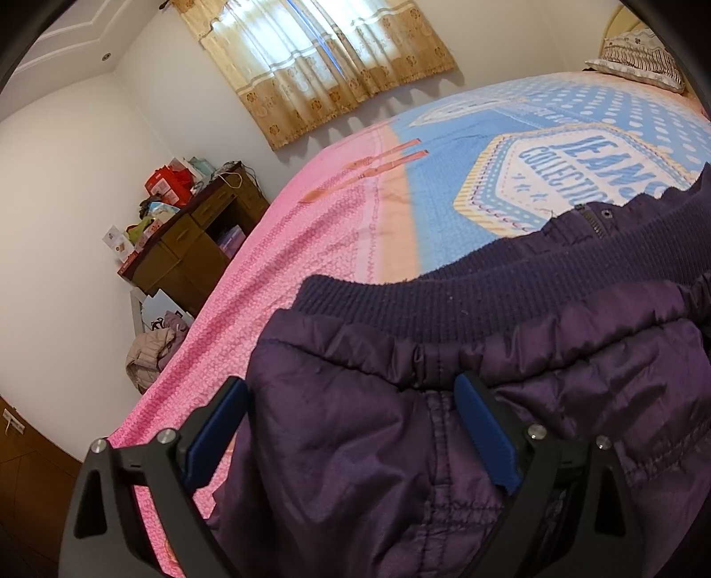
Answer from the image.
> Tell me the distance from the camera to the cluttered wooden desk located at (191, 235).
136.4 cm.
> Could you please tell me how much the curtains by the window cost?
I'm sorry, but the price of the curtains can't be told from this photo.
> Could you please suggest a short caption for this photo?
Gripper at a garment on a bed
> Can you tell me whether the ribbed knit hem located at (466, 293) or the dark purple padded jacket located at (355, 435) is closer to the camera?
The dark purple padded jacket.
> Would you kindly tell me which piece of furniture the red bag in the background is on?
The wooden desk
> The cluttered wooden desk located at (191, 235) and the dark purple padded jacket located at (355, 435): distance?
161.3 cm.
